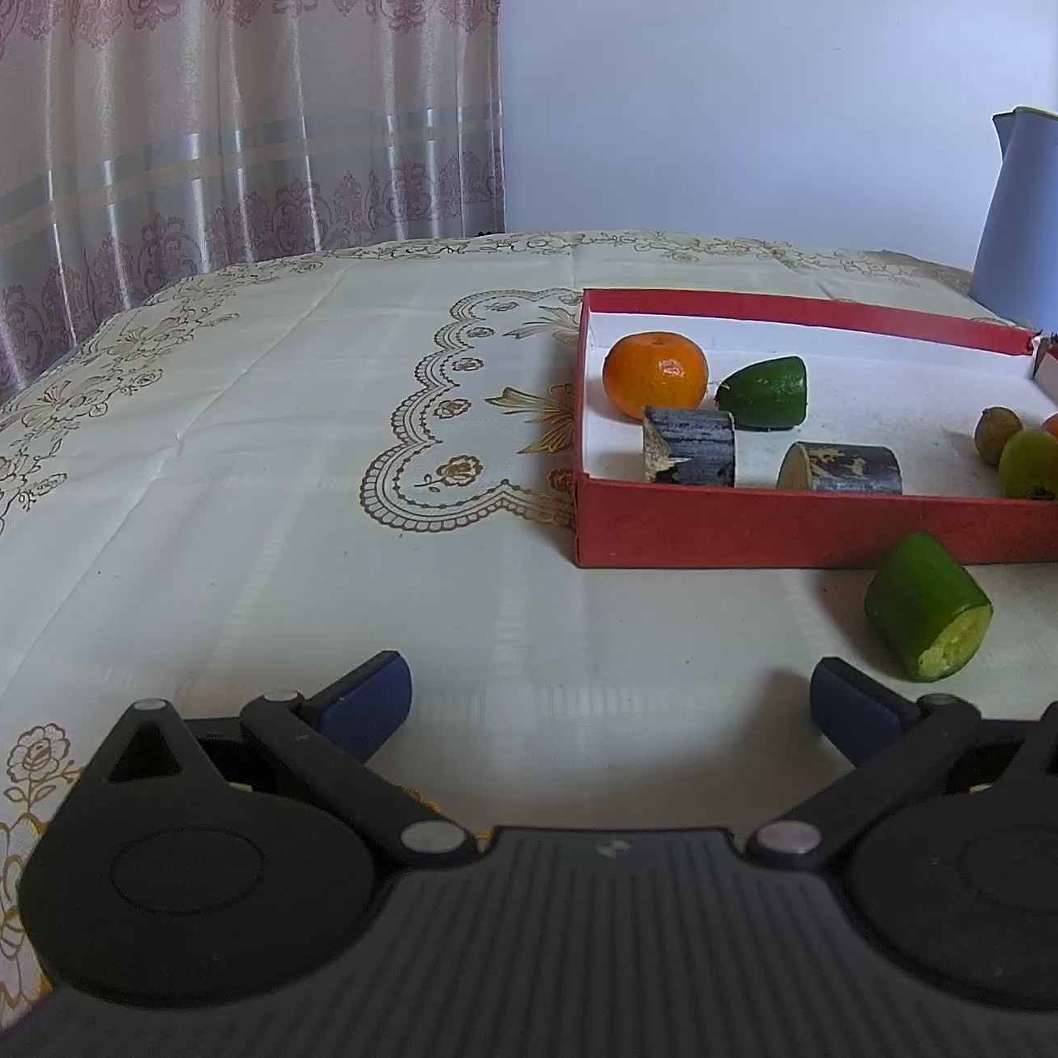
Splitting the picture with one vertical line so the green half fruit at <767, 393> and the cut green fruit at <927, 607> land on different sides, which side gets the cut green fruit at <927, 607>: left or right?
right
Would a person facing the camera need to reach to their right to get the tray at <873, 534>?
no
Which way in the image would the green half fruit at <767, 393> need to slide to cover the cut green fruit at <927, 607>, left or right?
right
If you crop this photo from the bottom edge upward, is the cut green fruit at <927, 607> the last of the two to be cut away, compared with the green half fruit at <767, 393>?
no
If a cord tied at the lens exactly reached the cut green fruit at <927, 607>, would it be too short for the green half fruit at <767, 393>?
yes
